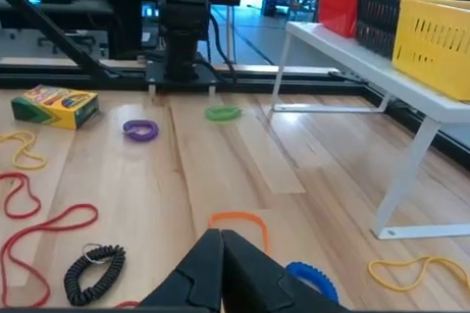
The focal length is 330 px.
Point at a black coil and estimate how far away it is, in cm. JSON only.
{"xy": [80, 297], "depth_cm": 23.7}
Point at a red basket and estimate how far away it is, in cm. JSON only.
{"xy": [337, 20], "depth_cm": 42.4}
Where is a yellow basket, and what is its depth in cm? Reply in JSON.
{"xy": [458, 47], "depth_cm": 24.3}
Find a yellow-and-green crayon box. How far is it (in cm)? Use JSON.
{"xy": [59, 107], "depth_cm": 44.8}
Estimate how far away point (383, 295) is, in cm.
26.6
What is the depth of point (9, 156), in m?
0.39
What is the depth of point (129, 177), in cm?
37.3
